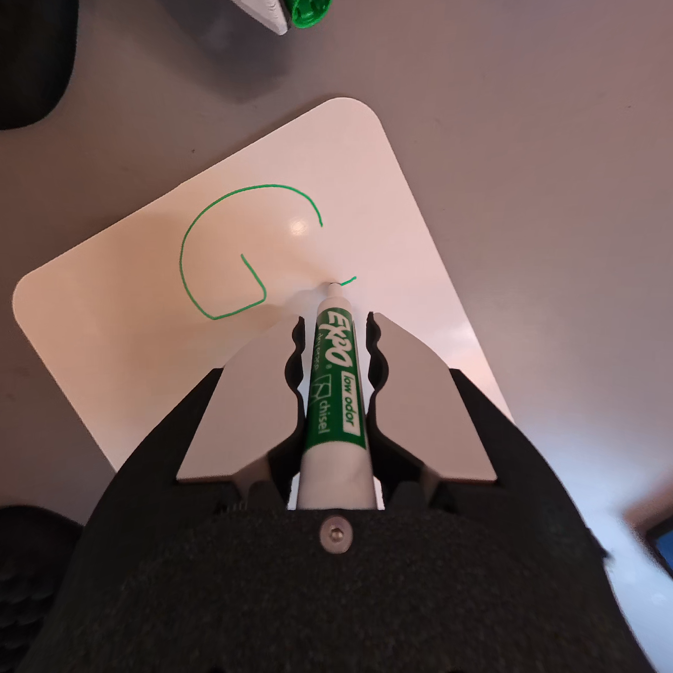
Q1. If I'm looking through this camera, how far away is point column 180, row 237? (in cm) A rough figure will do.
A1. 16 cm.

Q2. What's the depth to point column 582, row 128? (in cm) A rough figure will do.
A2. 15 cm.

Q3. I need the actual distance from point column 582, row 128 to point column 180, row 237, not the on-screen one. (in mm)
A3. 220 mm.

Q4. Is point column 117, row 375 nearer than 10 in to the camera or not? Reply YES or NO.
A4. YES.

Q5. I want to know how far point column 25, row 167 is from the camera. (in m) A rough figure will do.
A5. 0.15 m.

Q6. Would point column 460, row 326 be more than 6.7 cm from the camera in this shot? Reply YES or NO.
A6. YES.

